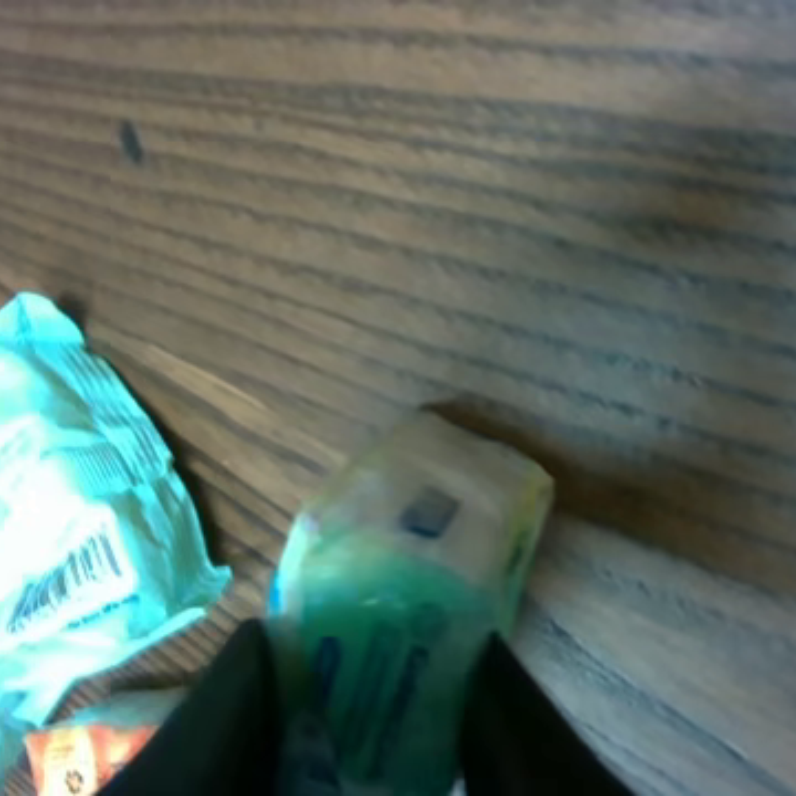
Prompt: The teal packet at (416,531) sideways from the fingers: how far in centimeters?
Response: The TCP must translate sideways to align with the teal packet at (416,531), by 0.4cm right.

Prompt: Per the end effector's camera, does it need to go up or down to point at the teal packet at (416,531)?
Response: Per the wrist feed, pointing the jaws at the teal packet at (416,531) needs a move up.

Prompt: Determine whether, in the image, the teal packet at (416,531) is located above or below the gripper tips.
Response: The teal packet at (416,531) appears above the gripper tips in the image.

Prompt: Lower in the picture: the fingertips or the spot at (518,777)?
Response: The spot at (518,777) is lower in the picture.

